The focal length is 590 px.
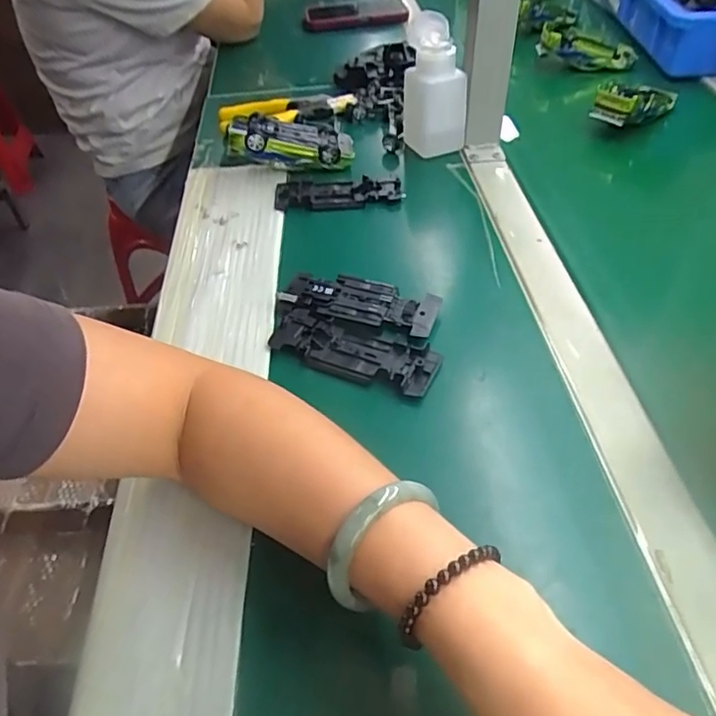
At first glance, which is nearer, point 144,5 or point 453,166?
point 453,166

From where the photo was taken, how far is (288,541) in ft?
0.99

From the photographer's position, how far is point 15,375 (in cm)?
25.3

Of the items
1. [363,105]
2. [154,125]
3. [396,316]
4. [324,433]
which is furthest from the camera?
[154,125]

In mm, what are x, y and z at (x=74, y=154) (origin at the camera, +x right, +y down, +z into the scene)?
(-1099, -789, 2272)

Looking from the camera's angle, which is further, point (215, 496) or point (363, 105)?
point (363, 105)

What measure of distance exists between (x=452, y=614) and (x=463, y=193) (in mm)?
454

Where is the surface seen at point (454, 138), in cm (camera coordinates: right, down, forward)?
(10.4, -23.6, 63.0)

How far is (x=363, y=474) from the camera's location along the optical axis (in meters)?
0.28

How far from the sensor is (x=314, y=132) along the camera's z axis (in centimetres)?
64.0

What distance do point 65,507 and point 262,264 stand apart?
312mm

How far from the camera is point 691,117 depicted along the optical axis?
27.91 inches

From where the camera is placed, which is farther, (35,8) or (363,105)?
(35,8)

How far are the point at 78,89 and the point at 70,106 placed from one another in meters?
0.04

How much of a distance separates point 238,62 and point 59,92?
33.2 cm

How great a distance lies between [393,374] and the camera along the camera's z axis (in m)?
0.41

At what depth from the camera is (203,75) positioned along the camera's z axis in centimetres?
107.7

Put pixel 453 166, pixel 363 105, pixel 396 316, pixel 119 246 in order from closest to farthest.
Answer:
pixel 396 316, pixel 453 166, pixel 363 105, pixel 119 246

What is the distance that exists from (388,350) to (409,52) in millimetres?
529

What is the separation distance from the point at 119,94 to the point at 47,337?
848 millimetres

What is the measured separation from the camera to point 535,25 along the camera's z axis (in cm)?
90.9

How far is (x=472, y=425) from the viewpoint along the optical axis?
57.1cm

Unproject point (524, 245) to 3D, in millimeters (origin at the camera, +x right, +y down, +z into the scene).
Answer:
(146, -99, 514)
